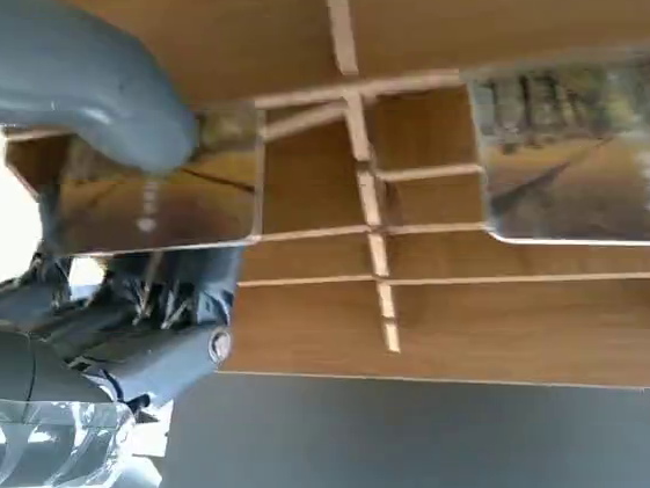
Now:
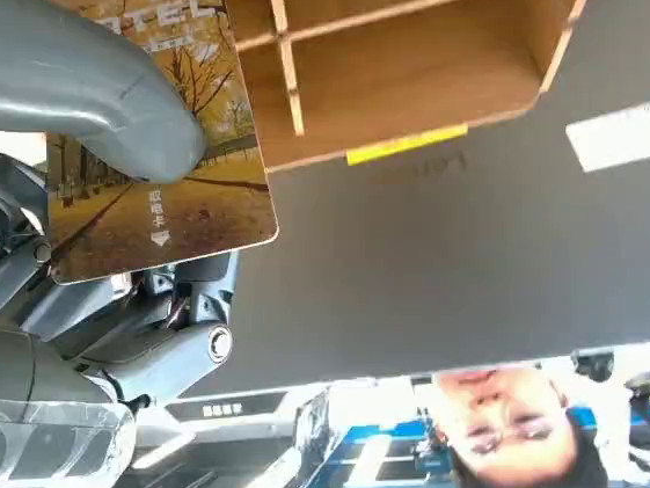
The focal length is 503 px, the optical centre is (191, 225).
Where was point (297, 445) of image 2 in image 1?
out of view
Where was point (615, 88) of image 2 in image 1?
out of view
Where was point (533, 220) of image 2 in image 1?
[588, 470]
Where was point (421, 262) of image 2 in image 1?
[448, 478]
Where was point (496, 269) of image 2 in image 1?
out of view
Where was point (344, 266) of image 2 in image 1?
[362, 454]
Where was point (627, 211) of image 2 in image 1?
out of view
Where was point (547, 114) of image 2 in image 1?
hidden
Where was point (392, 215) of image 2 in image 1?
[425, 411]
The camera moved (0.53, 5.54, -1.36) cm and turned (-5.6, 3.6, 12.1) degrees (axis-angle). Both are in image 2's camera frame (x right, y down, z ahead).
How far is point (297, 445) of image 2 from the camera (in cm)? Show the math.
Same point in image 1: out of view, so can't triangulate
Depth by eye ≈ 458.8 cm
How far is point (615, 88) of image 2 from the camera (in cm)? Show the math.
Same point in image 1: out of view, so can't triangulate
Depth by eye ≈ 27.7 cm
